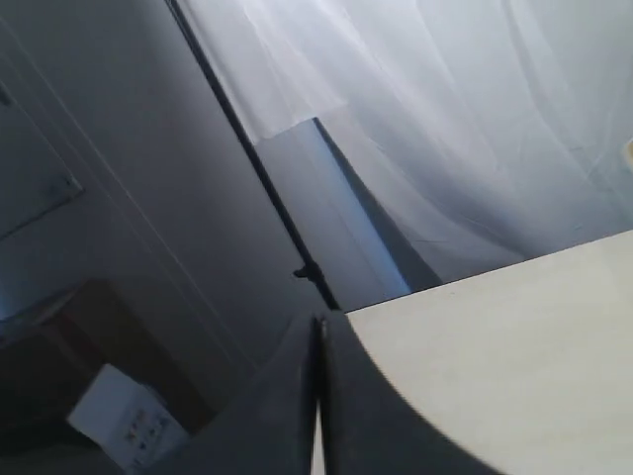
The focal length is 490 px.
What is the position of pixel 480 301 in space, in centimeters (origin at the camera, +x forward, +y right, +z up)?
(73.0, 24.6, -12.8)

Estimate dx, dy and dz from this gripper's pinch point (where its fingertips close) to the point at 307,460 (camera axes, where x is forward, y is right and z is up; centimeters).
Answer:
(-5.6, -0.3, 0.0)

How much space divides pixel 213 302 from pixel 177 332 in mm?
183

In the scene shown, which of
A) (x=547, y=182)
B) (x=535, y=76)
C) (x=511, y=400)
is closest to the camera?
(x=511, y=400)

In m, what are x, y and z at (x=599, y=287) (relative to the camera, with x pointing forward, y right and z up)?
(0.631, 0.365, -0.092)

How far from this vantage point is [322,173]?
1.191 meters

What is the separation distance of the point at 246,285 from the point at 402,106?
670 millimetres

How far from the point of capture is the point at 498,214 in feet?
3.119

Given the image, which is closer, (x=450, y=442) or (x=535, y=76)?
(x=450, y=442)

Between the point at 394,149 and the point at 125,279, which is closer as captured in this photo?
the point at 394,149

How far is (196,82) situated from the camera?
1.092m

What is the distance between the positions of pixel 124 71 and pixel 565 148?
94.0cm

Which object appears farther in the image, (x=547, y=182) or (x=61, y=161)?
(x=61, y=161)

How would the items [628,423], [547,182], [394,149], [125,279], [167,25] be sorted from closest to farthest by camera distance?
[628,423]
[547,182]
[394,149]
[167,25]
[125,279]

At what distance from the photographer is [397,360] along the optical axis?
2.320ft

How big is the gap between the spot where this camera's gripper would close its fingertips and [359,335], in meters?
0.718

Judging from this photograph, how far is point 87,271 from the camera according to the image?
4.816ft

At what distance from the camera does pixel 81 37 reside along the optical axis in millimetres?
1126

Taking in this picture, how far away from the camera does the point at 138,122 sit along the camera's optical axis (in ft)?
3.891

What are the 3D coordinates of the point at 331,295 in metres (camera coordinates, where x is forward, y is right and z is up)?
(1.011, 0.035, -0.166)

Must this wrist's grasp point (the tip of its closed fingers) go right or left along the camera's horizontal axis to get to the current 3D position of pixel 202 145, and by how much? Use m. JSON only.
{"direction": "left", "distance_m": 0.271}

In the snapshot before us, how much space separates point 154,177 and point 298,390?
1243 mm

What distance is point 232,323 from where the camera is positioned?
1400mm

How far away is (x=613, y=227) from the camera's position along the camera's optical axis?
868mm

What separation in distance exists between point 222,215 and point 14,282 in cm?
85.8

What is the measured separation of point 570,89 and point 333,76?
400mm

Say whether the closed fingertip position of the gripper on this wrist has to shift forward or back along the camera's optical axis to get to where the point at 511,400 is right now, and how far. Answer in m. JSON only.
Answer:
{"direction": "forward", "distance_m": 0.424}
